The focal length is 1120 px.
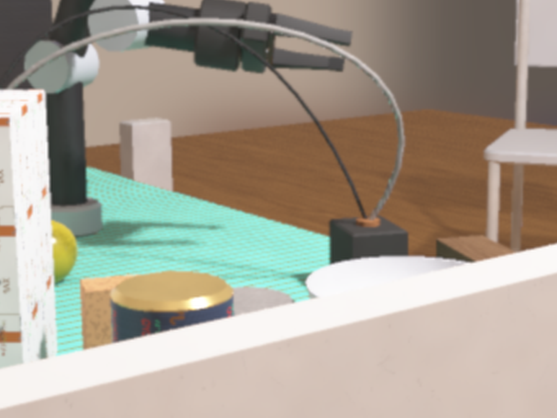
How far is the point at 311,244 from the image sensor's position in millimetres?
1228

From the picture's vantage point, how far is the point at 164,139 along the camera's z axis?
2716 mm

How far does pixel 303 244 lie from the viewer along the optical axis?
122.8 centimetres

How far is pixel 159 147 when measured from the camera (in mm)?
2712

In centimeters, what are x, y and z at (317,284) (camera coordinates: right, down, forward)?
(3.2, 6.2, 91.9)

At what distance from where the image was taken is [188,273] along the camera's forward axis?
699mm

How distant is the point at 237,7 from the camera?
42.96 inches

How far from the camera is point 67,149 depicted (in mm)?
1250

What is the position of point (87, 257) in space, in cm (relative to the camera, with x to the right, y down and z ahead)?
(-20.2, 5.1, 117.7)

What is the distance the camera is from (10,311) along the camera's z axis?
718 mm

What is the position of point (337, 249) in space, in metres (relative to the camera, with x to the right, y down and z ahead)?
(0.055, 0.037, 1.053)

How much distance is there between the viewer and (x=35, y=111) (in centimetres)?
79.4
